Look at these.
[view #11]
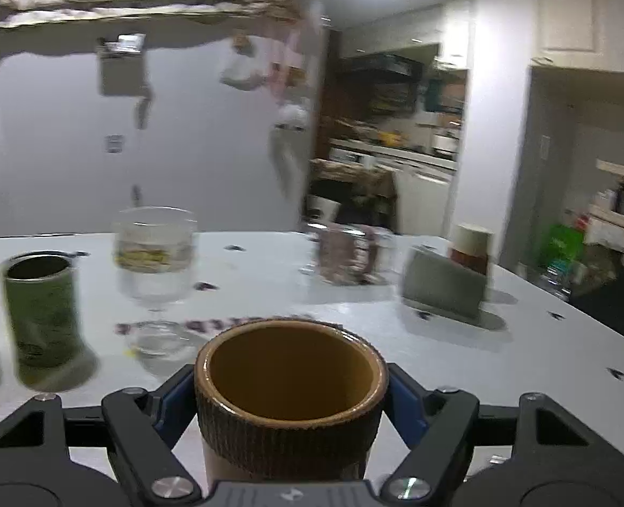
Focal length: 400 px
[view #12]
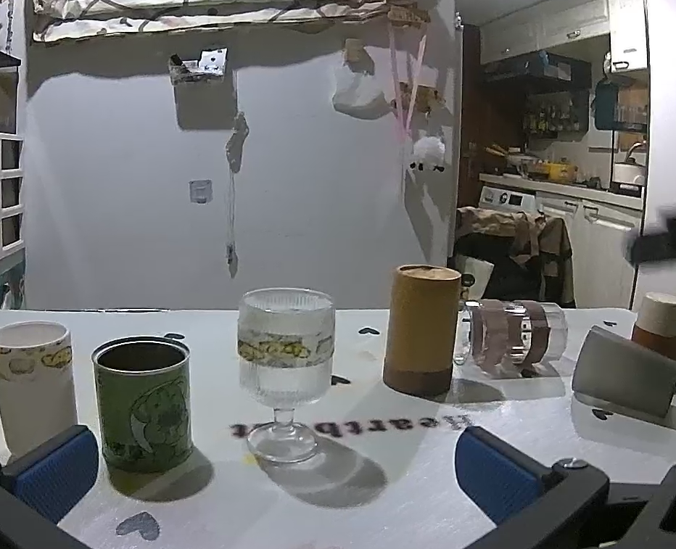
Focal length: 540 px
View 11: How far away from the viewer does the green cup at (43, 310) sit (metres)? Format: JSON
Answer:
{"value_m": 0.263}
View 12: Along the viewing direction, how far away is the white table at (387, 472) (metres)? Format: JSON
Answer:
{"value_m": 0.384}
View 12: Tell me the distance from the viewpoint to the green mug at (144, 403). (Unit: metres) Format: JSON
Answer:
{"value_m": 0.344}
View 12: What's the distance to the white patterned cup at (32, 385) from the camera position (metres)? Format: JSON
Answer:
{"value_m": 0.316}
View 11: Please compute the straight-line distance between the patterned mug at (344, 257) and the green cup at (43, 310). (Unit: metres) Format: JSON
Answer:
{"value_m": 0.388}
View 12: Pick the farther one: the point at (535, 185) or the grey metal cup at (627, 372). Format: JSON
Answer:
{"value": "point at (535, 185)"}
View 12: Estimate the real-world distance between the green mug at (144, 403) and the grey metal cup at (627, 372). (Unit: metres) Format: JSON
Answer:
{"value_m": 0.453}
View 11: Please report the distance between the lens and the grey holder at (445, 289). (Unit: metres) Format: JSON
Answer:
{"value_m": 0.498}
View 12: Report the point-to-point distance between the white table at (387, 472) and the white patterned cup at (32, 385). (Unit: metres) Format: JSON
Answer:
{"value_m": 0.262}
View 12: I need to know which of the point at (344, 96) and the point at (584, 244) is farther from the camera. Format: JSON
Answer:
{"value": "point at (584, 244)"}
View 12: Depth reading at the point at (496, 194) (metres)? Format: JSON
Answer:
{"value_m": 3.206}
